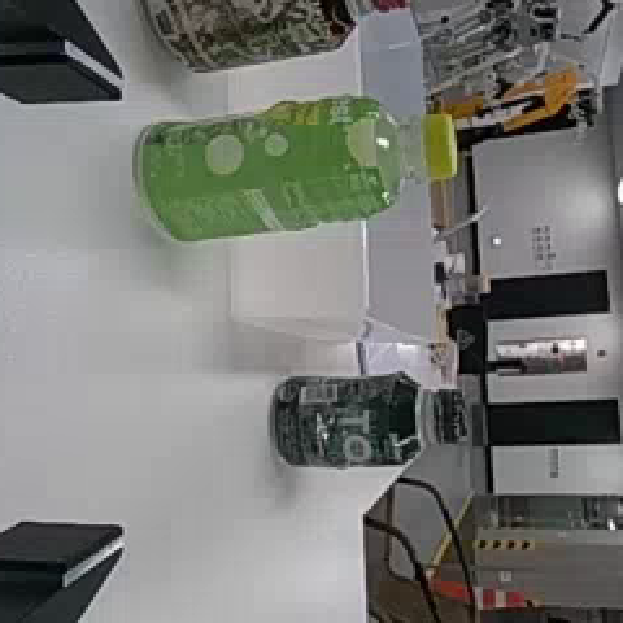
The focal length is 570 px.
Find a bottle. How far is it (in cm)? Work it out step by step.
Position in the image: (302, 164)
Edge pixels: (137, 183), (455, 148)
Apparent size = sqrt((455 - 137)^2 + (183 - 148)^2) = 320 px
True size ≈ 15.4 cm
Distance = focal length * true size / apparent size = 570 * 15.4 / 320 = 27.4 cm
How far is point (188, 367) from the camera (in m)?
0.301
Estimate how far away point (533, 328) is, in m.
9.560
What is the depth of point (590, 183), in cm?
940.3
